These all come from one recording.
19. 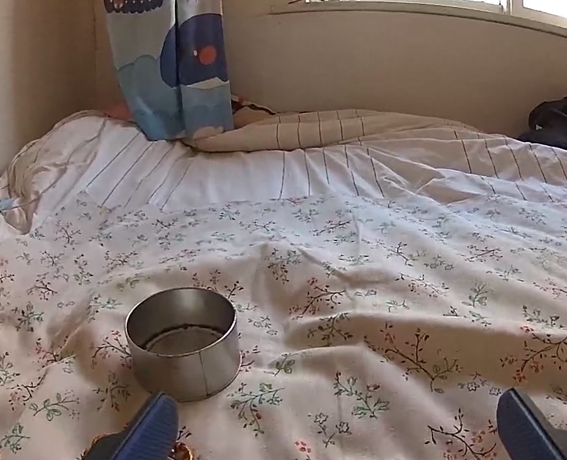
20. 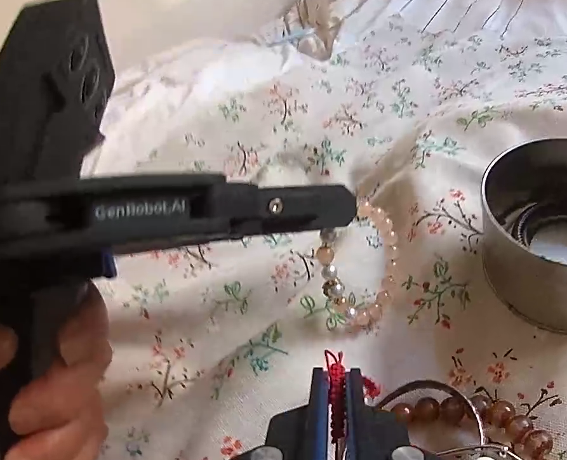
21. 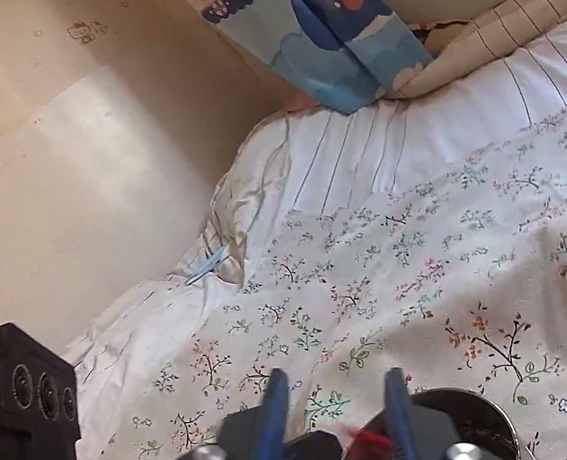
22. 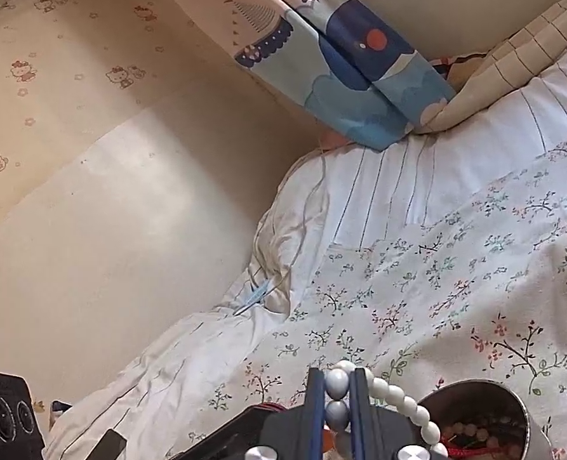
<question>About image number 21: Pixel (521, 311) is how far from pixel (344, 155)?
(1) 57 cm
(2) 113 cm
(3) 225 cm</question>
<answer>(1)</answer>
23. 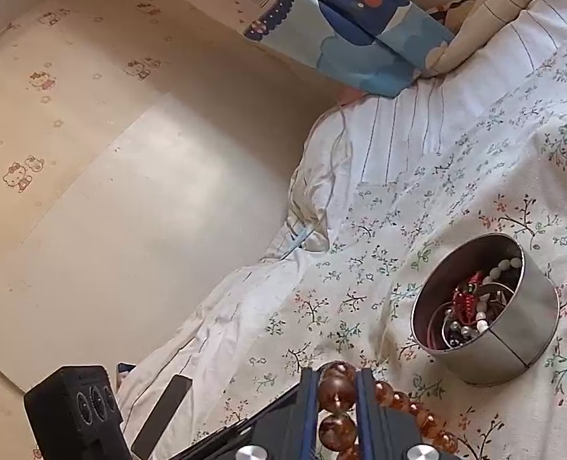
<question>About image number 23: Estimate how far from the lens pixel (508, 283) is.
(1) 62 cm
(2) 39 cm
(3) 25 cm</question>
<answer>(3)</answer>
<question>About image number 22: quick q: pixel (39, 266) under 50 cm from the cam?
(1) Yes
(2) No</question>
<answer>(2)</answer>
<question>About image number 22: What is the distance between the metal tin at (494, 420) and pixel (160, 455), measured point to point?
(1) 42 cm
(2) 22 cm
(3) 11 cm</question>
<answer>(1)</answer>
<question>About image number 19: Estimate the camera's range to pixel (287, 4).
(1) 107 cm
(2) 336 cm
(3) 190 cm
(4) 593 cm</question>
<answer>(1)</answer>
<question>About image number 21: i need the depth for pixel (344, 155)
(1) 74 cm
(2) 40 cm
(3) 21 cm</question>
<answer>(1)</answer>
